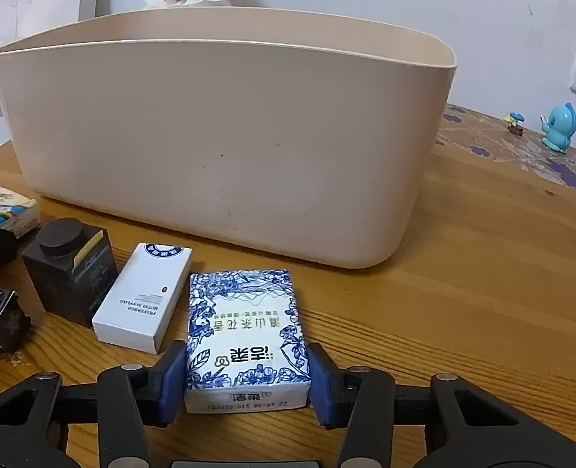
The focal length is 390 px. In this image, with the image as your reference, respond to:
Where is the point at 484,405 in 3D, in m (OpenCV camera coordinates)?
(0.046, 0.038, 0.077)

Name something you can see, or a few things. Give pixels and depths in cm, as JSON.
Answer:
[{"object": "blue-and-white floral tissue pack", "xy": [244, 334], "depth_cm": 13.8}, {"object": "blue figurine", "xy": [558, 128], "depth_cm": 45.1}, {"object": "bin", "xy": [228, 144], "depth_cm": 17.7}, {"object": "dark square bottle", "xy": [71, 271], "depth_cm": 15.3}, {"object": "white box", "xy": [144, 297], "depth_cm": 17.4}]

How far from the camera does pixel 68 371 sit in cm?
15.2

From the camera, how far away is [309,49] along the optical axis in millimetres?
140

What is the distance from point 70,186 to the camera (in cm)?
23.4

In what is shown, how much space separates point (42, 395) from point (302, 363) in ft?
0.279

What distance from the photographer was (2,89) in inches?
7.67

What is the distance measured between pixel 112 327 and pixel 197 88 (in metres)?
0.112

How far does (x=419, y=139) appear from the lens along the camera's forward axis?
6.56 inches

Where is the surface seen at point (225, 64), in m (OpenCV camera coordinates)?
(-0.024, -0.070, 0.151)

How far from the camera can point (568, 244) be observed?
276 mm

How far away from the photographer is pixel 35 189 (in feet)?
0.835

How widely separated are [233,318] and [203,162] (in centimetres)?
8.3

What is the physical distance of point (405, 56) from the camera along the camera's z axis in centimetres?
29.7

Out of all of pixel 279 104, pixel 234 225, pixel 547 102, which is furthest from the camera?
pixel 547 102

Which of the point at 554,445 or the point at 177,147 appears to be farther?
the point at 177,147

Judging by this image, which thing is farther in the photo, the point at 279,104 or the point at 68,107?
the point at 68,107

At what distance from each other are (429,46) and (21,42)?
31.4 centimetres
